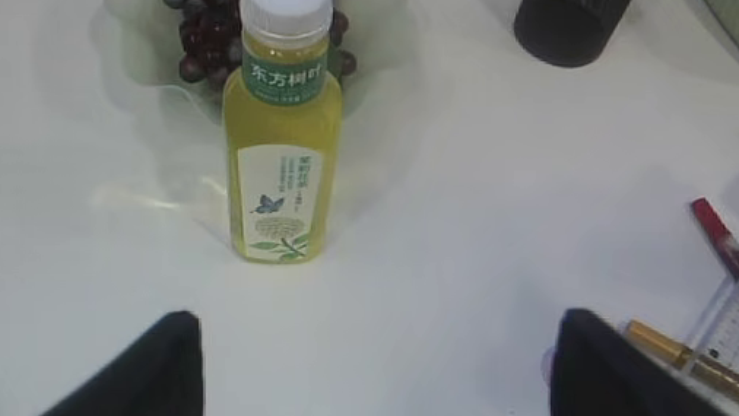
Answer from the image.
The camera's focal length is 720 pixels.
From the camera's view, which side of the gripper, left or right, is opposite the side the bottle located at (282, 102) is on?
right
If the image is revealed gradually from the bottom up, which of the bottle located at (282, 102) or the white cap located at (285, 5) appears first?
the bottle
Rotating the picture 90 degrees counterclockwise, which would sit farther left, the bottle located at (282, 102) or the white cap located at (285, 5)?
the white cap
